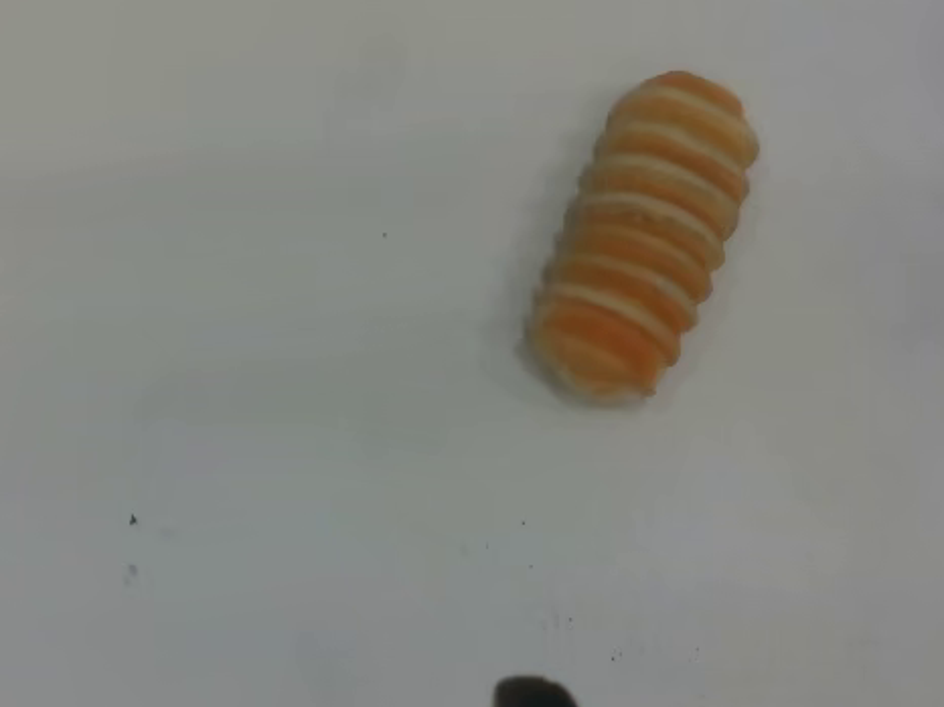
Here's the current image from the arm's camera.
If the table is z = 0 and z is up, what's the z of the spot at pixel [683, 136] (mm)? approx. 38 mm
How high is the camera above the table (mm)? approx. 466 mm
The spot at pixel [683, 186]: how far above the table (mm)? approx. 38 mm
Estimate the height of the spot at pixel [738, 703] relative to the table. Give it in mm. approx. 0 mm
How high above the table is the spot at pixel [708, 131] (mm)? approx. 36 mm
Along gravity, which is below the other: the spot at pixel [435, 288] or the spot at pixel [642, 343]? the spot at pixel [435, 288]
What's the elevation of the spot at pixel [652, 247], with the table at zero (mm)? approx. 40 mm
